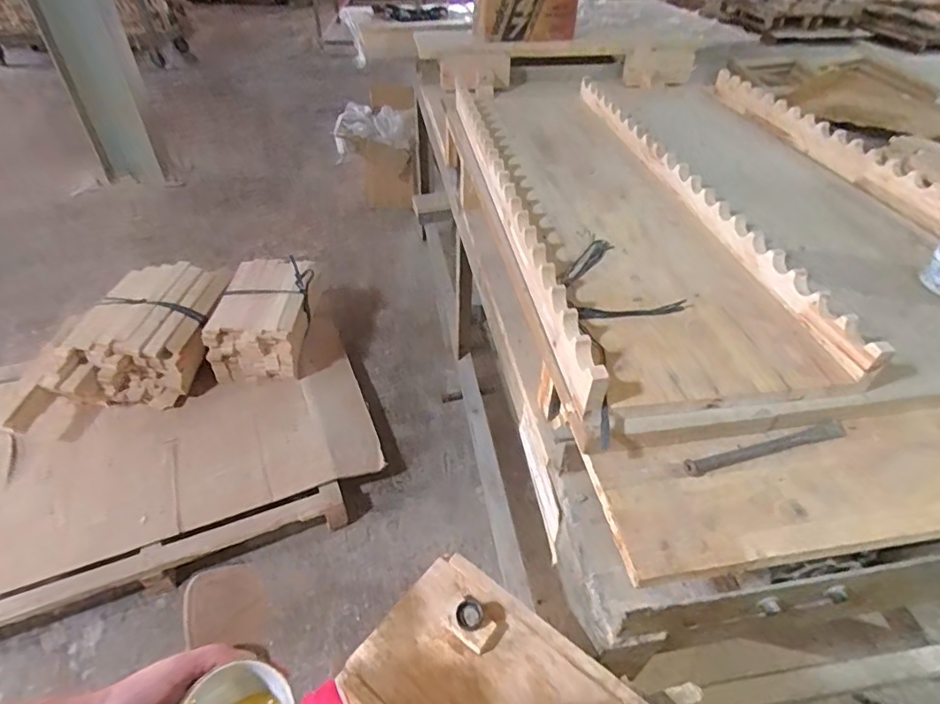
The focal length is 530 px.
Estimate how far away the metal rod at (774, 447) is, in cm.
59.5
